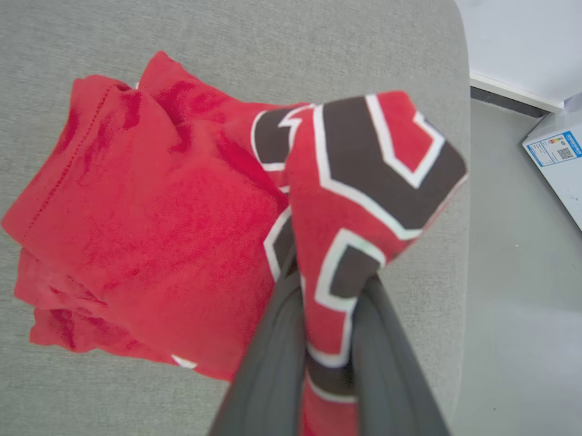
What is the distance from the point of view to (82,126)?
156mm

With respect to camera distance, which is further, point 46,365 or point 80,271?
point 46,365

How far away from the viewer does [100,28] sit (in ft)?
0.678

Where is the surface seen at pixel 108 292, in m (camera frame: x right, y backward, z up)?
(-0.085, -0.147, -0.035)

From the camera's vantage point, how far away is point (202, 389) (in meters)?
0.199

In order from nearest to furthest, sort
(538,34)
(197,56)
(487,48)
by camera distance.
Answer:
(197,56)
(538,34)
(487,48)

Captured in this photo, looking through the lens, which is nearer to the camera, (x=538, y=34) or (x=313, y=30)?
(x=313, y=30)

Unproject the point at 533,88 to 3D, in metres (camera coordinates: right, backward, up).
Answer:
(0.535, -0.582, 0.289)

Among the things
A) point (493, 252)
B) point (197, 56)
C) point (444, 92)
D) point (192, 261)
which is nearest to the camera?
point (192, 261)

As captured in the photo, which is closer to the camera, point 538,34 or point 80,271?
point 80,271

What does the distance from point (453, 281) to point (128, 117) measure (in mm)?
253

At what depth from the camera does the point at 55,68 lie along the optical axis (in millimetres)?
197

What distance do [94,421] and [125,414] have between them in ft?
0.059

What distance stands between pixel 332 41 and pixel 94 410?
313 millimetres

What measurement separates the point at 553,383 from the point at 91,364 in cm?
96.0

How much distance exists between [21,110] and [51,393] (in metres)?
0.173

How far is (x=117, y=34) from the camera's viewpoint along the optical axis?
8.19 inches

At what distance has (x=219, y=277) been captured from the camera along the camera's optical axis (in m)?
0.142

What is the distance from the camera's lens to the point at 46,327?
0.547 ft

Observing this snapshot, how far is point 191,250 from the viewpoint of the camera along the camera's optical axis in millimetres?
147

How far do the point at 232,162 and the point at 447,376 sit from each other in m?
0.234

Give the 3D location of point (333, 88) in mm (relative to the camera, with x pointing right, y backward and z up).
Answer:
(34, -234, 105)

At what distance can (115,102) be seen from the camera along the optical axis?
0.157 m
